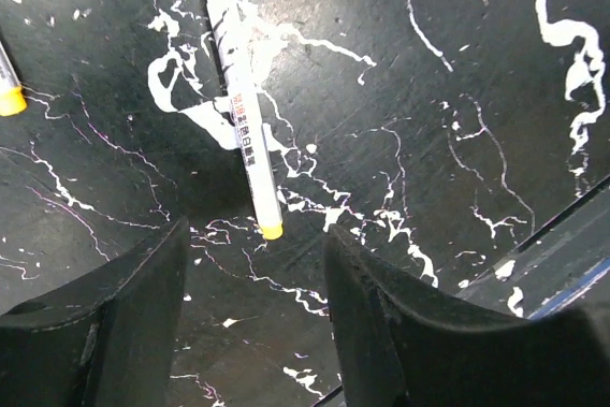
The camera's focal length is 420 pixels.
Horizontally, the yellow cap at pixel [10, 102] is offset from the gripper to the left.
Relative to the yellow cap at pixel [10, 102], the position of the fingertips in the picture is lower.
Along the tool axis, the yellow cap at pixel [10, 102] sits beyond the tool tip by 0.022 m.
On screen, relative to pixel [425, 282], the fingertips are higher.
